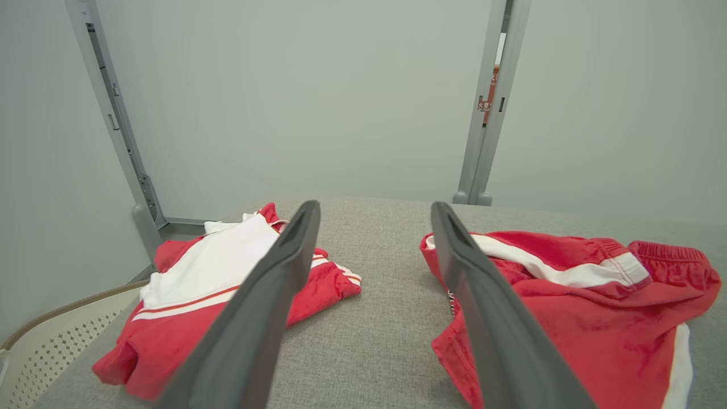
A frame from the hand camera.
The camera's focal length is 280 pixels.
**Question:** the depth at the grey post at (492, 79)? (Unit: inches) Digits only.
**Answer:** 25.7

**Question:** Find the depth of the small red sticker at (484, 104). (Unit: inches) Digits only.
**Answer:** 26.6

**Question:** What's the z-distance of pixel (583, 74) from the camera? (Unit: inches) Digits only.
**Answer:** 24.3

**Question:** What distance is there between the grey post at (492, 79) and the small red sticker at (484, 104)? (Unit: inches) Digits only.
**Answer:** 2.3

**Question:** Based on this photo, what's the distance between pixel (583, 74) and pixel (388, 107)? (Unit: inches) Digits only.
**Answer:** 17.7

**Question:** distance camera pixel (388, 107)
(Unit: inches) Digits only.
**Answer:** 27.6

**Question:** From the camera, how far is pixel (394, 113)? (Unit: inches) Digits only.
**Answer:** 27.8

